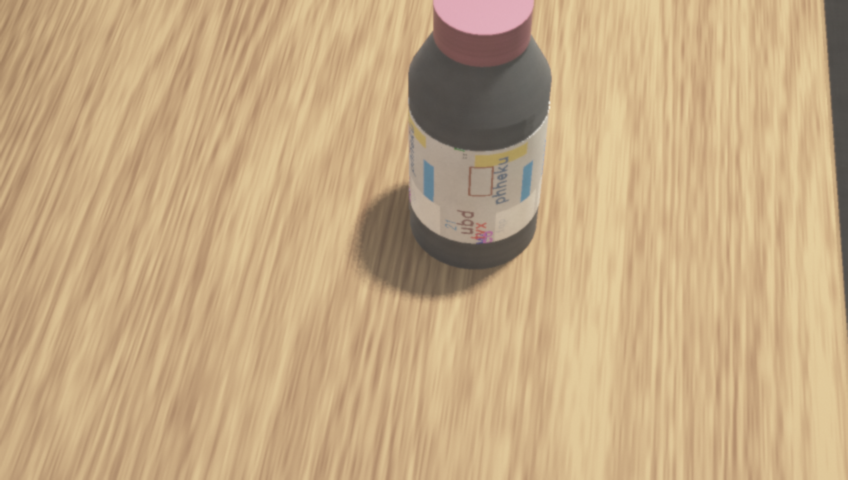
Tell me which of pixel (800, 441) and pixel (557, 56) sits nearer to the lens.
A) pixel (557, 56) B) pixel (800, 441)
B) pixel (800, 441)
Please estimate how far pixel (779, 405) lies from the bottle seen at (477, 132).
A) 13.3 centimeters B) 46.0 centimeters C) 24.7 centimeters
A) 13.3 centimeters
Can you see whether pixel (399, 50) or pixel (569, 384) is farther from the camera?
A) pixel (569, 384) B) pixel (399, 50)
B) pixel (399, 50)
